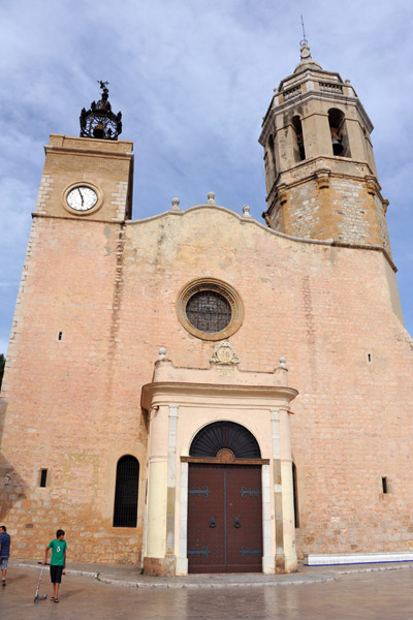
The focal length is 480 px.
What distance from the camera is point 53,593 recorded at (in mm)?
7430

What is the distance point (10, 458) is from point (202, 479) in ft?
16.3

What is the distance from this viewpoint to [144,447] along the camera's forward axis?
1236cm

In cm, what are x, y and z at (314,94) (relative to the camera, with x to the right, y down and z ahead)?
(434, -867, 1922)

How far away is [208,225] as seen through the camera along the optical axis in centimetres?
1545

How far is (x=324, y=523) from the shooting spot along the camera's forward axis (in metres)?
12.6

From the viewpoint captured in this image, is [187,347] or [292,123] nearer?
[187,347]

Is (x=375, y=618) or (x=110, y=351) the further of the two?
(x=110, y=351)

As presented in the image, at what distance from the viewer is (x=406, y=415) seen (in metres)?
14.1

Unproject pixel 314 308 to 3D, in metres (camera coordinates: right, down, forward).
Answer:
(3.39, -0.05, 15.01)

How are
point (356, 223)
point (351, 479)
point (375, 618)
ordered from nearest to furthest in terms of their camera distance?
1. point (375, 618)
2. point (351, 479)
3. point (356, 223)

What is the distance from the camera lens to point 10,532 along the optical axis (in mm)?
11133

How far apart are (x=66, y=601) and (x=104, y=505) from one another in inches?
195

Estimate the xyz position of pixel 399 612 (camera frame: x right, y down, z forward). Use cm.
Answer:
(242, 379, 599)

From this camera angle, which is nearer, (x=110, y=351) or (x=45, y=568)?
(x=45, y=568)

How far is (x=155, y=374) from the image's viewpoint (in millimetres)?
10977

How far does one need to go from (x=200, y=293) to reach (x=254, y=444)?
562 centimetres

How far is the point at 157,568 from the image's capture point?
9.34 m

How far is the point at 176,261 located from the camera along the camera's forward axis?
1474cm

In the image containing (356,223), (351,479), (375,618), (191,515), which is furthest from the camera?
(356,223)

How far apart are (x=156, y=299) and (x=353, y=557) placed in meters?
8.49

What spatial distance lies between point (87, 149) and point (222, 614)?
13990 millimetres

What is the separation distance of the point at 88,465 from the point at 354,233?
11.5 metres
